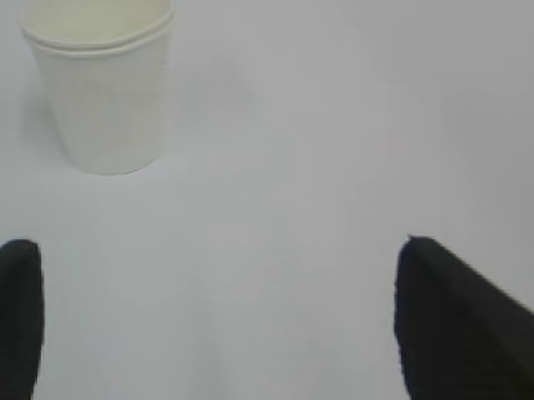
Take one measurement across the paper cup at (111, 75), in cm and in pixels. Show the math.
True size ≈ 5.9 cm
Edges: (41, 75), (165, 75)
Size in the image = 165 - 41 = 124 px
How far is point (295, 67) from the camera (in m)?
0.426
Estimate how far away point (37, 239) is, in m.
0.304
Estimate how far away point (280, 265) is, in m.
0.291
